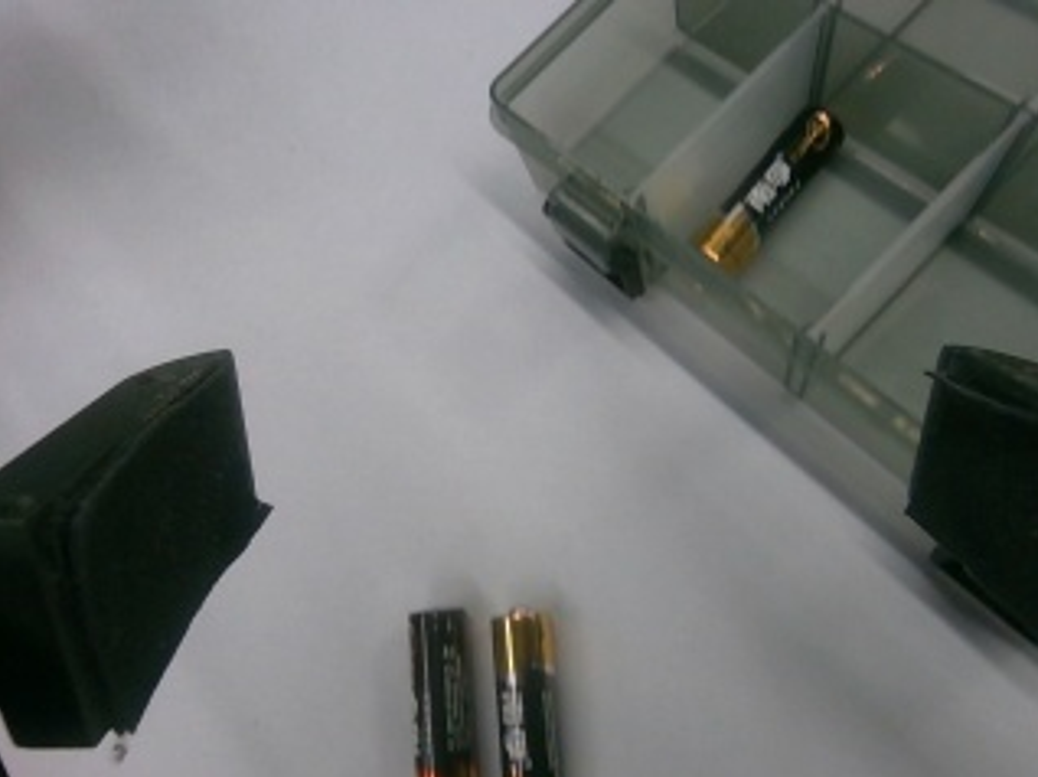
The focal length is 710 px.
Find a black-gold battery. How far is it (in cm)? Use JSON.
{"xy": [520, 631], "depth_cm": 16.3}
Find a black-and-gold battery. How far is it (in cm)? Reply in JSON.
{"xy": [811, 138], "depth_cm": 17.7}
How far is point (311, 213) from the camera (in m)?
0.227
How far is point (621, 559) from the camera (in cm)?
17.3
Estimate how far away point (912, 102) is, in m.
0.159
